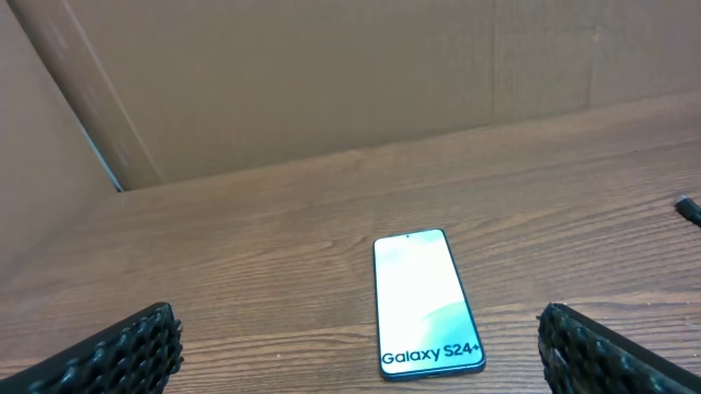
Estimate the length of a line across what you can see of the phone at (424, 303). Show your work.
Actual span: about 7.3 cm
Endpoints: (376, 308), (467, 299)
Apparent span = sqrt((467 - 376)^2 + (308 - 299)^2) = 91 px
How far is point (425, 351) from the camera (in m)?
0.252
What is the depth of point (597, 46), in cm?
52.2
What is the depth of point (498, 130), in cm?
55.4
